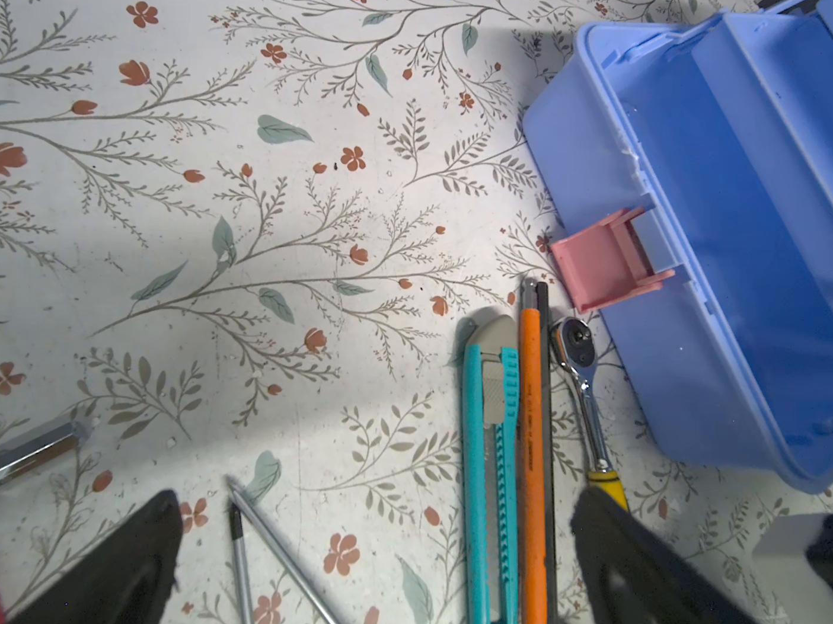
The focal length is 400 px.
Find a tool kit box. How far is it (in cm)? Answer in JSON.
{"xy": [763, 236], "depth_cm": 28.9}
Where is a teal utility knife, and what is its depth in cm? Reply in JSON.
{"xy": [488, 482], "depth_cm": 21.0}
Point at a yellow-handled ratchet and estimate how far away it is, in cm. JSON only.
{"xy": [577, 359], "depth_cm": 24.2}
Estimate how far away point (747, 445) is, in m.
0.208
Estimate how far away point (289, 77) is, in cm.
25.2
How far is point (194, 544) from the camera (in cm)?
16.9
